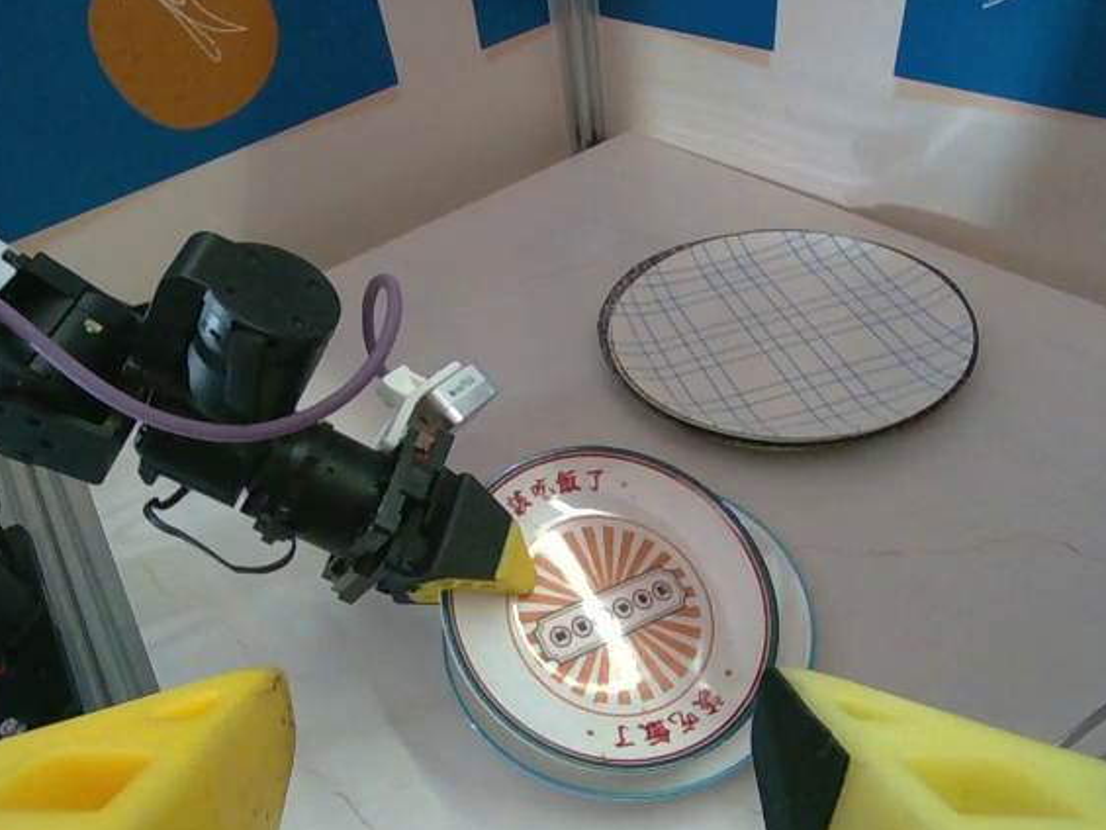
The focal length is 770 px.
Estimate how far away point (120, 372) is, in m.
0.320
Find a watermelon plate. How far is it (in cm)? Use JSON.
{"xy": [795, 619], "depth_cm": 41.5}
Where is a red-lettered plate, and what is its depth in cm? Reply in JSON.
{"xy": [607, 619], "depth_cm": 40.9}
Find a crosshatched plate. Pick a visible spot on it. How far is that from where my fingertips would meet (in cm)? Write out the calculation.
Where the fingertips would meet: pixel (525, 707), depth ≈ 9.4 cm
Crosshatched plate: pixel (789, 335), depth ≈ 57.4 cm
Forward = object depth − fingertip depth = 57.4 − 9.4 = 48.0 cm
Right of the fingertips ≈ 20.4 cm
Down from the fingertips ≈ -10.6 cm
Straight-line distance = √(forward² + right² + down²) = √(48.0² + 20.4² + (-10.6)²) = 53.2 cm
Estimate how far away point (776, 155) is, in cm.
77.8
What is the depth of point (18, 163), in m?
0.651
